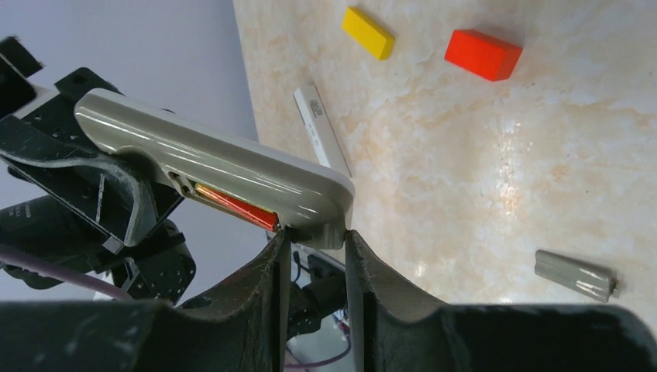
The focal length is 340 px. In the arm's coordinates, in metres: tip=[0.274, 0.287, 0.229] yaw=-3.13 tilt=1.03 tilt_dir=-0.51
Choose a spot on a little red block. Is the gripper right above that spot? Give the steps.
Little red block: pixel (477, 52)
Going straight down, the gripper lands at: (319, 234)
Offset right in the picture ≈ -0.059 m, after correcting for the viewing angle (in raw pixels, the point is right of the landing spot)
Offset up in the picture ≈ 0.070 m
Picture right, in the arm's axes = (cos(yaw), sin(yaw)) = (cos(-3.13), sin(-3.13)) = (-1.000, -0.012)
Picture up, in the arm's axes = (-sin(yaw), cos(yaw)) = (0.012, -1.000)
Move = offset right × picture right + offset up × picture up = -0.059 × (-1.000, -0.012) + 0.070 × (0.012, -1.000) = (0.060, -0.069) m
Goal = tip + move = (0.274, 0.287) + (0.060, -0.069) = (0.334, 0.218) m
Length of the move = √(0.060² + (-0.069)²) = 0.091 m
Lined up (within 0.02 m)? 0.091 ≥ 0.02, so no
